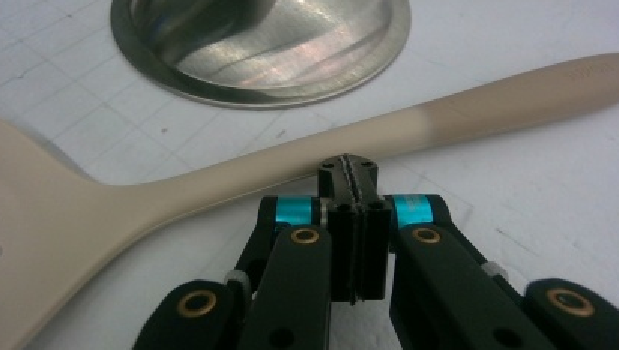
**Question:** does point (304,74) sit further than 220 mm away from the lens
A: No B: Yes
**Answer:** A

**Question:** What's the distance from my viewpoint to the handle at pixel (443,117)?
A: 111 mm B: 65 mm C: 38 mm
**Answer:** A

**Question:** Find which of point (78,329) and point (53,30) lies farther from the camera.
A: point (78,329) B: point (53,30)
**Answer:** B

**Question:** What's the additional depth of point (564,26) compared with point (131,143)?
A: 54 mm B: 115 mm
**Answer:** A

**Question:** How far is point (78,329) located from the handle at pixel (443,117)?
A: 128 mm B: 60 mm C: 14 mm D: 29 mm
**Answer:** A

